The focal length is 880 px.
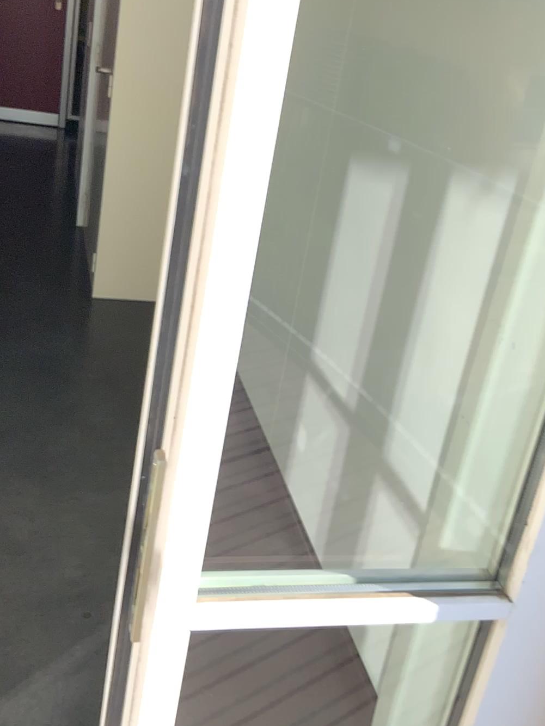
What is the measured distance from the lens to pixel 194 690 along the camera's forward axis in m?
1.85

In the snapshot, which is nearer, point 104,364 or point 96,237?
point 104,364

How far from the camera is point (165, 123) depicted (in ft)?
11.9

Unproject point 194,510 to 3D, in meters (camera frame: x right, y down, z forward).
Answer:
(-0.07, 0.14, 0.85)

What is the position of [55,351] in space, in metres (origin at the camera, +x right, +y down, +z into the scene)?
(-0.86, -0.05, 3.49)

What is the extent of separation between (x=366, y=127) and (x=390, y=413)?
2.57ft

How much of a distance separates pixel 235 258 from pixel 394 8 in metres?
1.60

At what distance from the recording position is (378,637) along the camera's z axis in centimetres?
168

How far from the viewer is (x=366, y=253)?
2.24m

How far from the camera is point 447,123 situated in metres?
1.82

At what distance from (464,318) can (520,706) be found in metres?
0.83

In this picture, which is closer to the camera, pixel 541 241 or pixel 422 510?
pixel 541 241

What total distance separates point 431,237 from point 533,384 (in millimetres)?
572

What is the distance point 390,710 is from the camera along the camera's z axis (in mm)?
1768

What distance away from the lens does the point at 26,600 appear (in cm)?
224

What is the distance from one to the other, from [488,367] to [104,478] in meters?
1.55

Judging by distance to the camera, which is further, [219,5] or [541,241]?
[541,241]

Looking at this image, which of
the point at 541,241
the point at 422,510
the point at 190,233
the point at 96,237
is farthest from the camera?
the point at 96,237

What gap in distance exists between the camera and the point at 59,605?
2244mm

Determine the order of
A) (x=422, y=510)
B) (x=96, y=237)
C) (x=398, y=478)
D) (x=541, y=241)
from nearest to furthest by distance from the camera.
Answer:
(x=541, y=241)
(x=422, y=510)
(x=398, y=478)
(x=96, y=237)

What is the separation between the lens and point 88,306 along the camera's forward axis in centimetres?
395

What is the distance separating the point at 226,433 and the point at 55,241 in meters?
2.42

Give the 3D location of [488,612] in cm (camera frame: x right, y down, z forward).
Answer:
(25, 29, 103)
